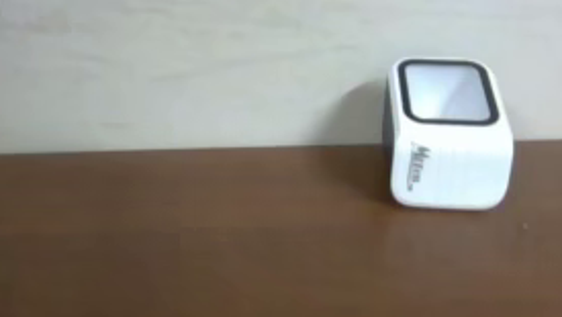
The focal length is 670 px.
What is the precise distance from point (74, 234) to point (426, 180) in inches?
10.75

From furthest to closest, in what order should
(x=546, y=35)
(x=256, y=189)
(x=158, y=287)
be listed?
(x=546, y=35), (x=256, y=189), (x=158, y=287)

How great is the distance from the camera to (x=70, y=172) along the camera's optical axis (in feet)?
1.881

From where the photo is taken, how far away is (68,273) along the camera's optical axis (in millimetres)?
430

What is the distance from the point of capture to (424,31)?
0.630m

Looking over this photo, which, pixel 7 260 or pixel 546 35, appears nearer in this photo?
pixel 7 260

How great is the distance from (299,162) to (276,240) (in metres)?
0.141

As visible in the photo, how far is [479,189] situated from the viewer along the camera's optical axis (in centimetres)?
53.3

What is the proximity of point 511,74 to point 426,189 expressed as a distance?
0.192m

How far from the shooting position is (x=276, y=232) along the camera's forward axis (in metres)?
0.499

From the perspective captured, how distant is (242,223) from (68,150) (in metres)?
0.211

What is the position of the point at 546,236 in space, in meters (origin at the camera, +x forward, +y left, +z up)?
(0.516, -0.198, -0.059)

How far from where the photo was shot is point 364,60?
631 mm

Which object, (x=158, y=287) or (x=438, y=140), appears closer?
(x=158, y=287)

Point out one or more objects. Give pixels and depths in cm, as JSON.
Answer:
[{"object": "scanner", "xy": [450, 133], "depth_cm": 52.7}]

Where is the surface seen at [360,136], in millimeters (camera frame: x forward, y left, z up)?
(657, -75, 20)

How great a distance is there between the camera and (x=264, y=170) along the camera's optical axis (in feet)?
1.947

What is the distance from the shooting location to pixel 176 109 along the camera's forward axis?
24.42 inches
